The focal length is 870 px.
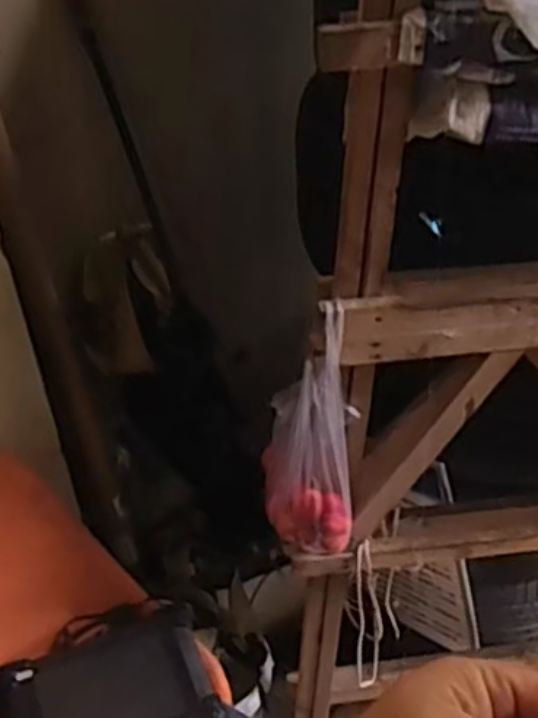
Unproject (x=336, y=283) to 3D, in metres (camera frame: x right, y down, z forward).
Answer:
(0.087, -0.092, 1.134)

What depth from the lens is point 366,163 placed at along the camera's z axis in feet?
3.406

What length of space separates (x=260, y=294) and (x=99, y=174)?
0.409m

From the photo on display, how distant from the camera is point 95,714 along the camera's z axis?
1.204 meters

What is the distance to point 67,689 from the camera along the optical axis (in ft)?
4.121

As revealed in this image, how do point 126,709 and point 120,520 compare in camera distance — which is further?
point 120,520

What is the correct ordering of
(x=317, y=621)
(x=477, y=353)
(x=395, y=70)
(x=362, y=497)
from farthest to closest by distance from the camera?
1. (x=317, y=621)
2. (x=362, y=497)
3. (x=477, y=353)
4. (x=395, y=70)

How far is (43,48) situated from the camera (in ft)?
4.202

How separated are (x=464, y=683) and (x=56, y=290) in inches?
45.42

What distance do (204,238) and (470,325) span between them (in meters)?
0.620

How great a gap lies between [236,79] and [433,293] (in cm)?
59.4

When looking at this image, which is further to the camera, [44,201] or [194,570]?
[194,570]

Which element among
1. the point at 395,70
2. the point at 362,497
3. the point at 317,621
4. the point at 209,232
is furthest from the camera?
the point at 209,232

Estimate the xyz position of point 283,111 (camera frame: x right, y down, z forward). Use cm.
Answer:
(2.8, -41.2, 157.3)

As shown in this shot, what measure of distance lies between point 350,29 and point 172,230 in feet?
2.122

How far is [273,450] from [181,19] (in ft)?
2.196

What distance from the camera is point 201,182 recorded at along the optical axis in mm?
1538

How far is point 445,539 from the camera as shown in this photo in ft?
4.246

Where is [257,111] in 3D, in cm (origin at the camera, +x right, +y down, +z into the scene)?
(-1.7, -40.5, 155.0)

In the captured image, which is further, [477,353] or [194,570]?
[194,570]

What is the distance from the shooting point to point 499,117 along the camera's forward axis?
1.012 meters

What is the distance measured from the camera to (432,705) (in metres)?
0.318

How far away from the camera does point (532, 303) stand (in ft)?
3.622
